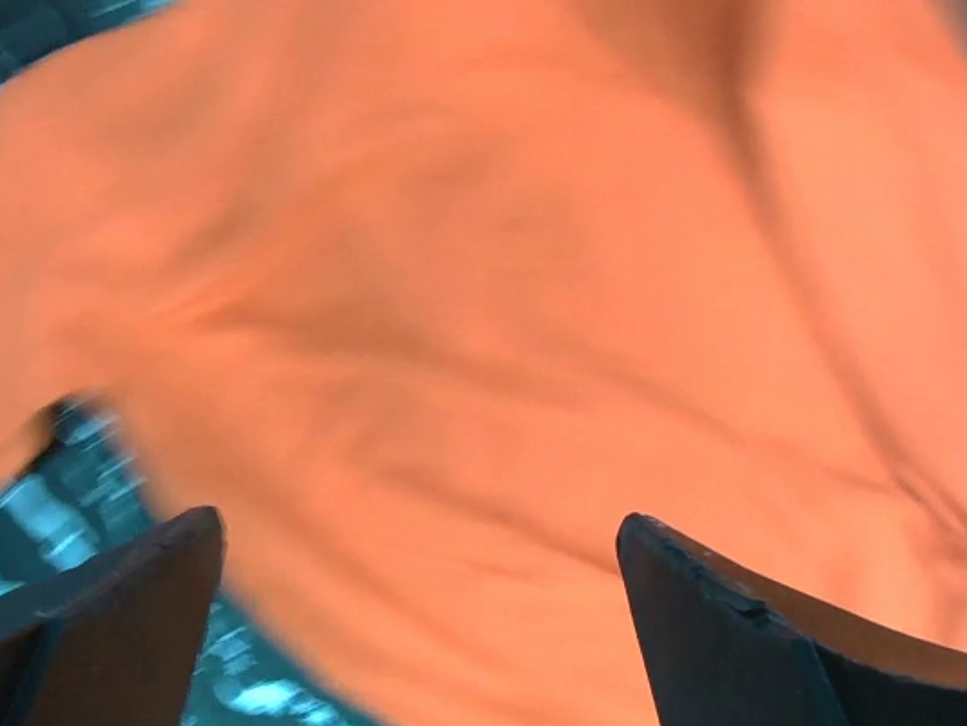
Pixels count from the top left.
how far is the orange cloth near (439, 285) in front of gripper along the direction its pointing
(1) 16.3 cm
(2) 9.6 cm
(1) 16.3 cm
what sideways move puts the gripper in line with the orange cloth near (439, 285), in centimeters?
right 0.5 cm
